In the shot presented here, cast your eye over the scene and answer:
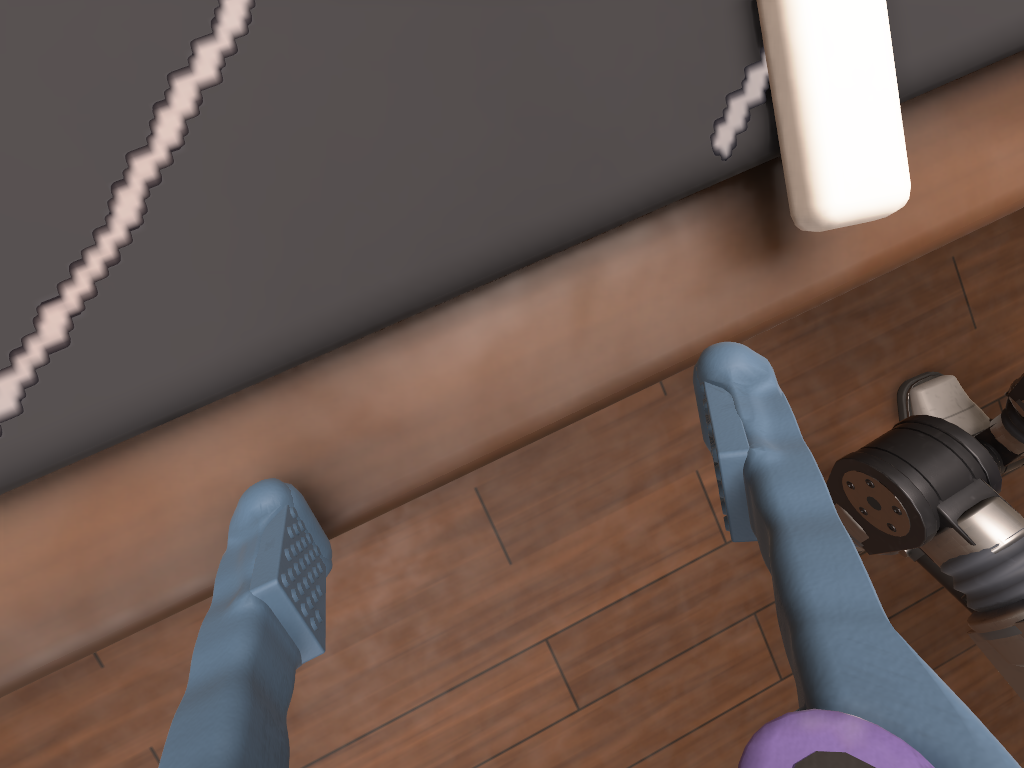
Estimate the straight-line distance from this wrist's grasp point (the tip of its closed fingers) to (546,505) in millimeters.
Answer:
782

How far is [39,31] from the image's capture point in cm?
11.1

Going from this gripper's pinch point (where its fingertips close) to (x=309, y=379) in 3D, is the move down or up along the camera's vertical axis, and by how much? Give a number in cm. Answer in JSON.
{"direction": "up", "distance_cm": 2.0}

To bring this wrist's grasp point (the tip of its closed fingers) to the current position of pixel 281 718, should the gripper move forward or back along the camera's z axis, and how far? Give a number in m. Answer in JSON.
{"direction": "back", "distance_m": 0.045}

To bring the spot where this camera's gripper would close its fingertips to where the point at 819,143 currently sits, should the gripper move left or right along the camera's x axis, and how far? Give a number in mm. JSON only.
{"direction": "right", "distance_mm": 77}

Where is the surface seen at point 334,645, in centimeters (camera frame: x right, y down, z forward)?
(-29.1, 42.9, 84.9)

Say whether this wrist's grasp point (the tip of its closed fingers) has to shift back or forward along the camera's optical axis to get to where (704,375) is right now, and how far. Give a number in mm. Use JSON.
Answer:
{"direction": "back", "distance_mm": 18}

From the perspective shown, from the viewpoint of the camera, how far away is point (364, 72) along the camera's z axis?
121mm

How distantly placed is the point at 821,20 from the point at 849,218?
0.151ft

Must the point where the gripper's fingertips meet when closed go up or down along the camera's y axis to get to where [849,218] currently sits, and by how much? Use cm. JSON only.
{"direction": "up", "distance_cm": 6.0}

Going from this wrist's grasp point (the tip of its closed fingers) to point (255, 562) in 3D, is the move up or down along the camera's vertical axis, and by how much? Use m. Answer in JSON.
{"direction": "down", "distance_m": 0.018}

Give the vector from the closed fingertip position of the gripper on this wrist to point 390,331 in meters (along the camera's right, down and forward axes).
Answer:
(-0.031, -0.034, 0.011)

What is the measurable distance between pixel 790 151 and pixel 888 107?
0.90 inches

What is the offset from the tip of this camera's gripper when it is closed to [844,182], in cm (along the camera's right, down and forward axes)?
(8.3, -6.8, -0.9)

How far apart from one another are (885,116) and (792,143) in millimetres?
21

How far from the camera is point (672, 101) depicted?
0.438 ft

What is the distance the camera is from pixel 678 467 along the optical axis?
36.37 inches

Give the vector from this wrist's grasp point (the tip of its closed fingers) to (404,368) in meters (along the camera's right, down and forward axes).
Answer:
(-0.028, -0.023, 0.012)

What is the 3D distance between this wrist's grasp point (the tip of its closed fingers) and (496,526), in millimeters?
777

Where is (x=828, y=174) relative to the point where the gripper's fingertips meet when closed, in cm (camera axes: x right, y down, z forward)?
(8.0, -7.0, -0.9)
